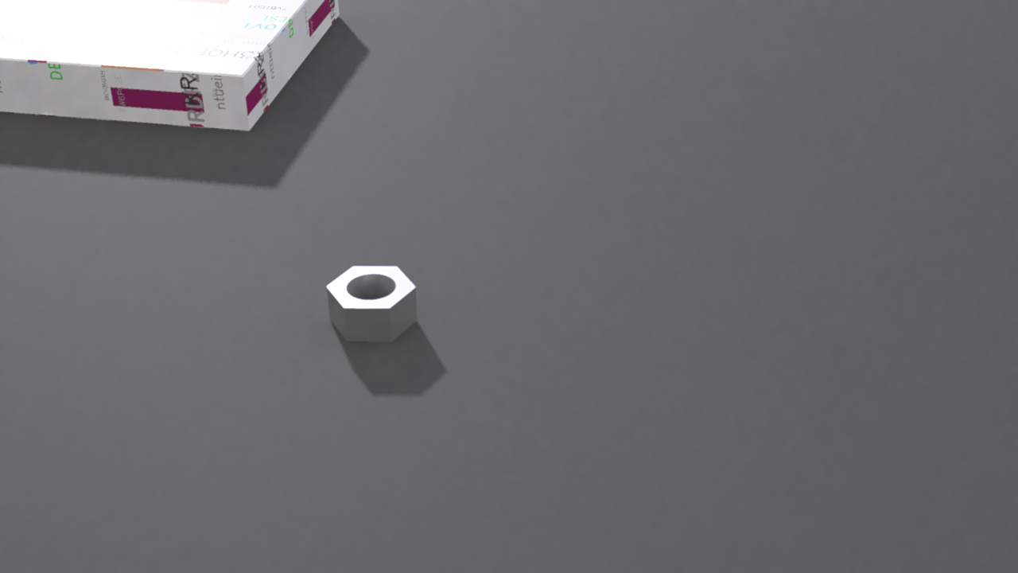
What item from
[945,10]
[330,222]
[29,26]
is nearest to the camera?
[330,222]

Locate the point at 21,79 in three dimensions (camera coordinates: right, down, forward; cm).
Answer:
(-20.9, -8.8, 61.6)

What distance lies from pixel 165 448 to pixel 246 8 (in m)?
0.289

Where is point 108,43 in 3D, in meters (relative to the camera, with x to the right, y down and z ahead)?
(-0.174, -0.106, 0.625)

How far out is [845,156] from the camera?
0.584 m

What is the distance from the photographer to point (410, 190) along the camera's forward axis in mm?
564

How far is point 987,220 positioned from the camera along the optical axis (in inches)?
21.20

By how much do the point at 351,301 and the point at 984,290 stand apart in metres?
0.218

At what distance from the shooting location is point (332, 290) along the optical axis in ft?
1.564

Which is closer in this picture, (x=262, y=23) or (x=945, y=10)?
(x=262, y=23)

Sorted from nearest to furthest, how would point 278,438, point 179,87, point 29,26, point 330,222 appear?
point 278,438, point 330,222, point 179,87, point 29,26

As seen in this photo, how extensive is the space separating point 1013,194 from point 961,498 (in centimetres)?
19.0

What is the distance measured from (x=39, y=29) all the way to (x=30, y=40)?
1.3cm

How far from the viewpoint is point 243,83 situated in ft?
1.958

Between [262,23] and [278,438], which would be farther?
[262,23]

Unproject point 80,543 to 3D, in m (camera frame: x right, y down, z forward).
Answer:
(-0.117, 0.070, 0.394)

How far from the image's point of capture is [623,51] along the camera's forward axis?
26.67 inches

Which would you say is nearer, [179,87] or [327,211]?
[327,211]

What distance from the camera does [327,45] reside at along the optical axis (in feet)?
2.254

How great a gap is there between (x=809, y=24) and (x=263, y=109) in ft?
0.887

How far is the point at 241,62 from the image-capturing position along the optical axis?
0.606 metres

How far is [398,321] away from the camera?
47.5cm

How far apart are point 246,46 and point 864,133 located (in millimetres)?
266
